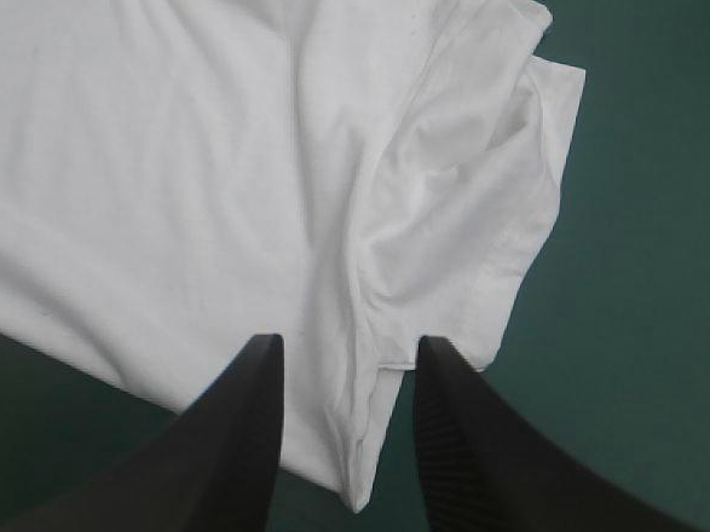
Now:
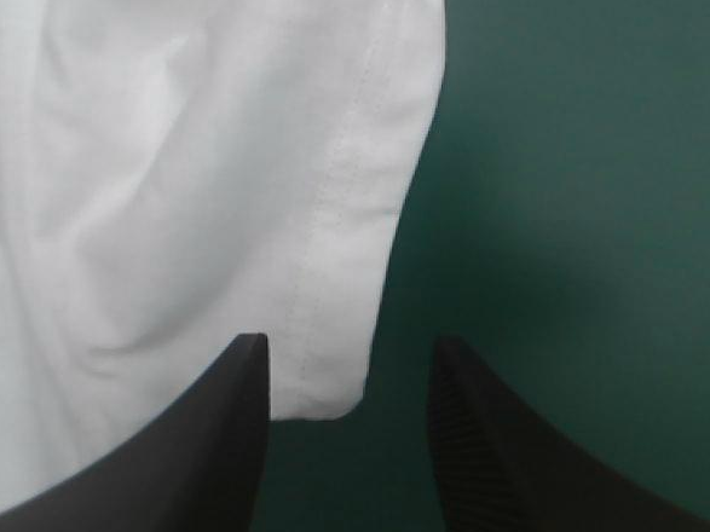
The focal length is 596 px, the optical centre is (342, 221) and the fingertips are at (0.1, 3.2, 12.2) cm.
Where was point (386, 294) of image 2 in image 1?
[511, 314]
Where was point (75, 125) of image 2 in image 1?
[393, 191]
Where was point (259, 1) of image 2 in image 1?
[494, 161]
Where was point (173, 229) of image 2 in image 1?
[426, 248]
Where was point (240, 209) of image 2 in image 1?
[451, 251]
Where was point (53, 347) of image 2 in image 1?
[355, 287]
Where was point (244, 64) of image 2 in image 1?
[482, 184]
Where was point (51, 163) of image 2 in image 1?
[378, 205]
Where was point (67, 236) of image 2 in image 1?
[368, 241]
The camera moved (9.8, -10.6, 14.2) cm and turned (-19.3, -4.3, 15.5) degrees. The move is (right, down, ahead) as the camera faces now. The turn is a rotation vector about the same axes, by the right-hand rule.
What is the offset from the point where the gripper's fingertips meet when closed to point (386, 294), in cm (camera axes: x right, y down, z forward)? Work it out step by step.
Match in image 1: (511, 314)
Lens distortion: small
Without the rotation = (511, 314) rotated by (19.3, 4.3, -15.5) degrees = (556, 56)
Disparity in y = 56 - 294 = -238 px
Pixels from centre = 56 - 221 = -165 px
Depth = (focal length · move down - pixels from centre · move ahead) / disparity = (596 · (-10.6) - (-165) · 14.2) / (-238) = (-6317.6 - (-2343)) / (-238) = -3974.6 / (-238) = 16.7 cm
Right of the camera = (x - centre x) · depth / focal length = (386 - 342) · 16.7 / 596 = 1.2 cm
Down from the camera = (y - centre y) · depth / focal length = (294 - 221) · 16.7 / 596 = 2.0 cm
Offset = (right, down, depth) - fingertips = (1.2, 2.0, 16.7) - (0.1, 3.2, 12.2) = (1.1, -1.2, 4.5) cm
Between the fingers? no
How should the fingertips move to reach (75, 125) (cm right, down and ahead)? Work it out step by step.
Match in image 1: (393, 191)
Lens distortion: small
Without the rotation = (393, 191) rotated by (19.3, 4.3, -15.5) degrees = (405, -42)
Disparity in x = 405 - 75 = 330 px
Pixels from centre = 405 - 342 = 63 px
Depth = (focal length · move right - pixels from centre · move ahead) / disparity = (596 · 9.8 - 63 · 14.2) / 330 = (5840.8 - 894.6) / 330 = 4946.2 / 330 = 15.0 cm
Right of the camera = (x - centre x) · depth / focal length = (75 - 342) · 15.0 / 596 = -6.7 cm
Down from the camera = (y - centre y) · depth / focal length = (125 - 221) · 15.0 / 596 = -2.4 cm
Offset = (right, down, depth) - fingertips = (-6.7, -2.4, 15.0) - (0.1, 3.2, 12.2) = (-6.8, -5.6, 2.8) cm
Between the fingers? no
